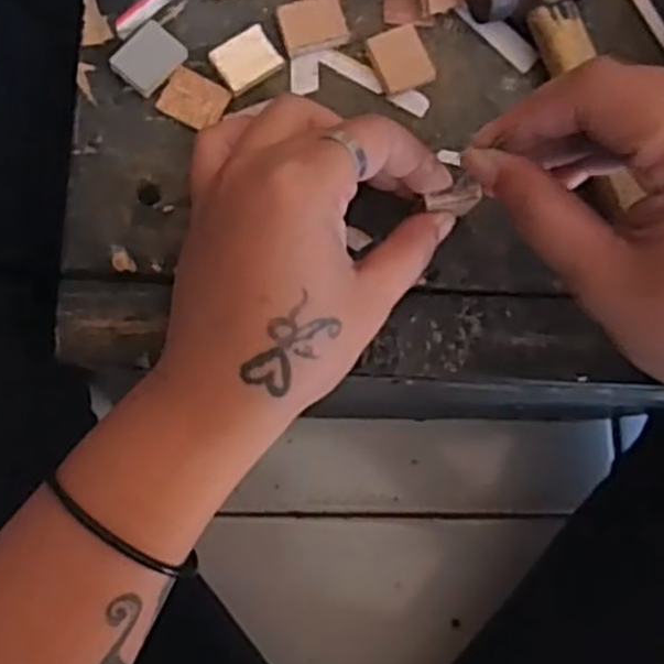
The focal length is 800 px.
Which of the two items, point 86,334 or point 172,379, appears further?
point 86,334

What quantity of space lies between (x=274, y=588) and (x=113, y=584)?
0.25 metres

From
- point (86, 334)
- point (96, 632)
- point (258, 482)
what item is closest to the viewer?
point (96, 632)

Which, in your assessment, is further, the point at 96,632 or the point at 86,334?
the point at 86,334

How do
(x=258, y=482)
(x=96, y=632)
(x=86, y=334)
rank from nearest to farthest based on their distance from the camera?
1. (x=96, y=632)
2. (x=86, y=334)
3. (x=258, y=482)

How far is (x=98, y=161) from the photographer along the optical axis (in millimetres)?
302

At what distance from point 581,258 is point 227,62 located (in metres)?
0.15

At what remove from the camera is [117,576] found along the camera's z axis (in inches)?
9.43

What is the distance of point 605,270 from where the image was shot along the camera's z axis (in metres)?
0.24

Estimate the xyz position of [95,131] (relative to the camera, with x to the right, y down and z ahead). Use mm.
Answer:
(-93, -79, 305)

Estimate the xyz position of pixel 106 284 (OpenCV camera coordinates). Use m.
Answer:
(-0.086, -0.018, 0.294)

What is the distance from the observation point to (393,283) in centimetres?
27.6

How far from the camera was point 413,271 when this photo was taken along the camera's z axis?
11.17 inches

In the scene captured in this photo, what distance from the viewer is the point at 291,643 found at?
0.48 metres

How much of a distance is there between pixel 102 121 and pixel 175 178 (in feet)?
0.12

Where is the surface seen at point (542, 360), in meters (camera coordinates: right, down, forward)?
(0.074, 0.011, 0.312)

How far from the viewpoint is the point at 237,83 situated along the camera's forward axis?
311 millimetres

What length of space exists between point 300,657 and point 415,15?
1.155 ft

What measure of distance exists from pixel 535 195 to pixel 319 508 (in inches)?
11.57

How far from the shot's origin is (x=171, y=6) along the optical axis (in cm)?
31.9

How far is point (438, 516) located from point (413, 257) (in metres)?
0.26

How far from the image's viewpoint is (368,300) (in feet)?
0.88

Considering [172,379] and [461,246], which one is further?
[461,246]
